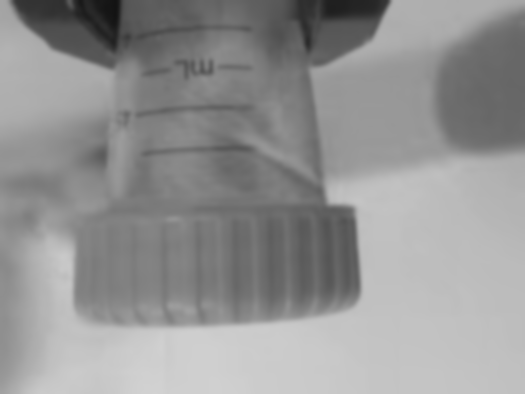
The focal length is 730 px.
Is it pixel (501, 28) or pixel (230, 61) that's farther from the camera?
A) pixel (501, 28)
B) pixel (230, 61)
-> A) pixel (501, 28)
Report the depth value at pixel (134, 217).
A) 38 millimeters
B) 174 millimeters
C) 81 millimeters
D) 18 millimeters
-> C) 81 millimeters
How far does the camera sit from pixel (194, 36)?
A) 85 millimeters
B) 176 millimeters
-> A) 85 millimeters
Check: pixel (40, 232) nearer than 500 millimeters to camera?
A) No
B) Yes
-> A) No
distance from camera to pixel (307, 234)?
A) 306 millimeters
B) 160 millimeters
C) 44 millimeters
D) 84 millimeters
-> D) 84 millimeters
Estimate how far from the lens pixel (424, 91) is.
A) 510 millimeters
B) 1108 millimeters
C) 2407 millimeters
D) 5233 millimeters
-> A) 510 millimeters
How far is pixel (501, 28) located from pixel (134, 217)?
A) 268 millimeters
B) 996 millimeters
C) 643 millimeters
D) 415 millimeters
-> D) 415 millimeters
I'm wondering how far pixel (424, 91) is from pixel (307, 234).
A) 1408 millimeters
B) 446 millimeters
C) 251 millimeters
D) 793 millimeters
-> B) 446 millimeters
